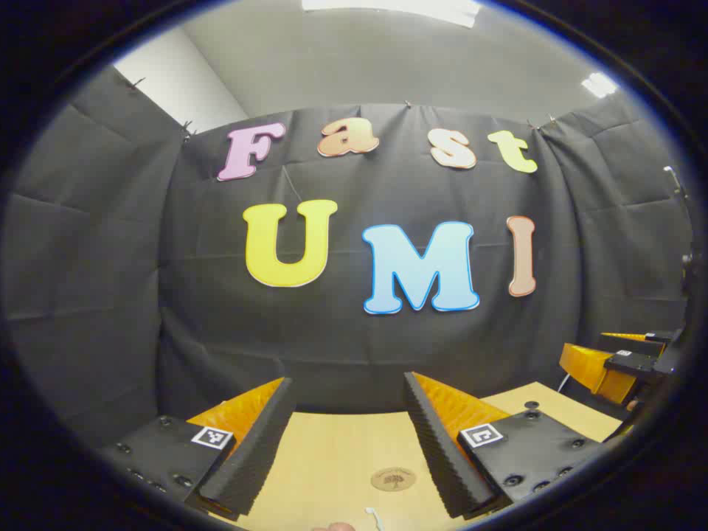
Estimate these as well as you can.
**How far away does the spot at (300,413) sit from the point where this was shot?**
Somewhere near 60.1 cm.

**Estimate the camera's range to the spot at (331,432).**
Approximately 50.0 cm.

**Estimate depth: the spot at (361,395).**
It's about 64.2 cm away.

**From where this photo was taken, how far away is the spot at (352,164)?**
The spot at (352,164) sits about 68.5 cm away.

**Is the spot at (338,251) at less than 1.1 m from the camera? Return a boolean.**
true

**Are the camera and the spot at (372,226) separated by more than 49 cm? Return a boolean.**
true

